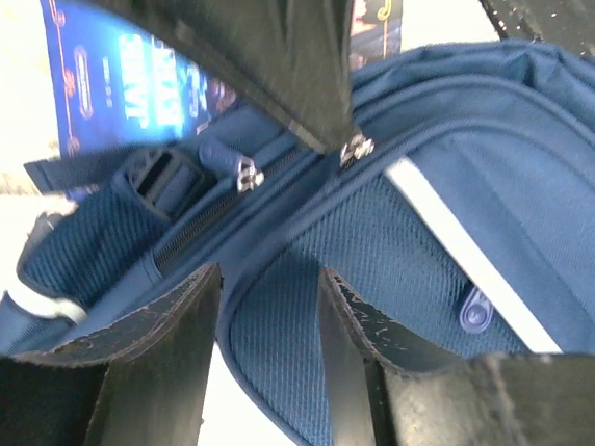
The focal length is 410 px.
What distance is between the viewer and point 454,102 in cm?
16.4

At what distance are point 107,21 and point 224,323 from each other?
0.636 feet

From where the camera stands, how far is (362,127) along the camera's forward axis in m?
0.170

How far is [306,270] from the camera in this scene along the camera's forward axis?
0.156 metres

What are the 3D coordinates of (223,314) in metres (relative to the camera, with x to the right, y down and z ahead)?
(-0.030, 0.037, 0.162)

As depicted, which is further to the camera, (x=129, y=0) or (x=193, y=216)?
(x=193, y=216)

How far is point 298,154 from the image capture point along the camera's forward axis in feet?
0.595

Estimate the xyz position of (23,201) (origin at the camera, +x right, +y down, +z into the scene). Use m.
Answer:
(-0.174, -0.014, 0.251)

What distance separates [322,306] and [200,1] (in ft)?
0.304

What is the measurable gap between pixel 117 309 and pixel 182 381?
0.397 feet

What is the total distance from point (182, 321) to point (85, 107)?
206mm

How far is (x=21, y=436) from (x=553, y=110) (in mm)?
204

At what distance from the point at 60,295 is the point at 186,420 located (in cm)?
14.9

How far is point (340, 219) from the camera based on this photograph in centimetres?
15.2

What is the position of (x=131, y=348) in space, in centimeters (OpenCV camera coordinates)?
(-3.1, 2.3, 7.4)

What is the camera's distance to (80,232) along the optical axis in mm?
209

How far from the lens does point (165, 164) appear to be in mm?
202

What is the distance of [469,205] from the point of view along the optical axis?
15.6 centimetres

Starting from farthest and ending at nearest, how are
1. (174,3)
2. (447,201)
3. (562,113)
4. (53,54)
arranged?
(53,54) > (562,113) > (447,201) > (174,3)

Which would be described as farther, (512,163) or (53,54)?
(53,54)

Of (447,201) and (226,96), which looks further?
(226,96)

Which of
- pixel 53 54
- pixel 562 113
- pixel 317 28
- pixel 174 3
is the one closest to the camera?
pixel 174 3

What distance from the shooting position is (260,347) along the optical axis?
0.163m
